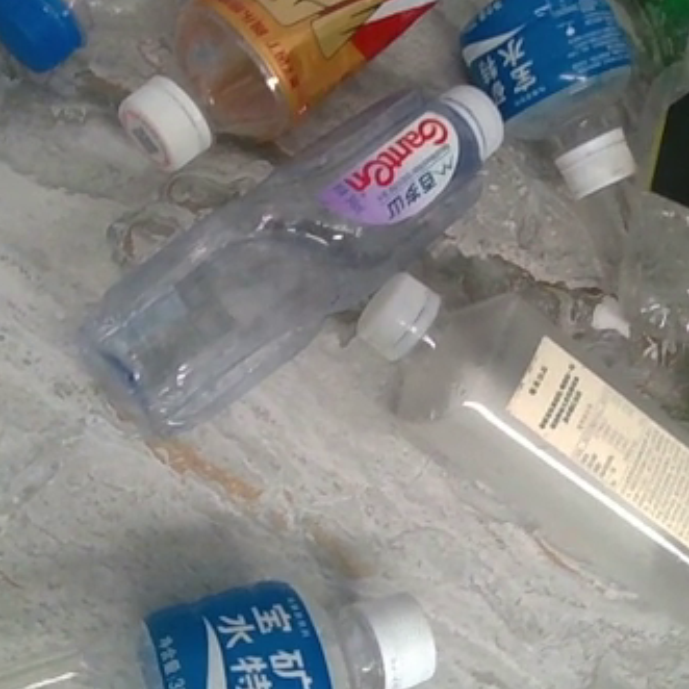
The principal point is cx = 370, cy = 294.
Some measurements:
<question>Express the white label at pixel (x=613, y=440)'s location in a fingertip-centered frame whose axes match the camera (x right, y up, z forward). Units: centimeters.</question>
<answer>(8.7, -1.8, 20.5)</answer>
